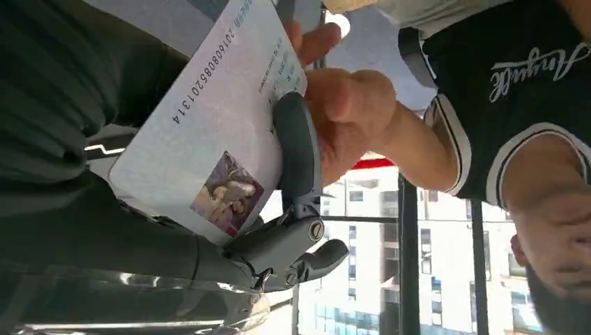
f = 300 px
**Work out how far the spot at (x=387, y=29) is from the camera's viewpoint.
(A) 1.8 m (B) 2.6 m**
A

